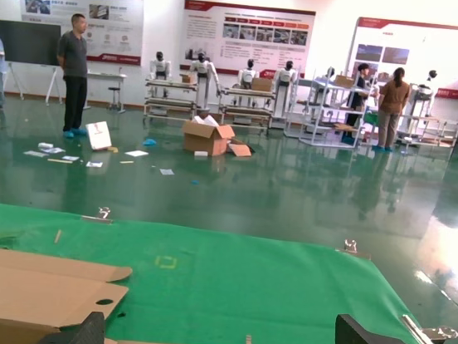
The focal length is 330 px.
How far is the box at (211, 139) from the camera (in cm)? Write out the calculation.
Actual size ≈ 55.2 cm
Edges: (184, 136), (227, 141)
Size in pixels = sqrt((227 - 184)^2 + (141 - 136)^2) = 43 px
Depth = focal length * actual size / size in pixels = 330 * 55.2 / 43 = 423.6 cm
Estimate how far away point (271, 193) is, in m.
3.296
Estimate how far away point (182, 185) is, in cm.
323.6
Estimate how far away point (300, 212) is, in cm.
292.7
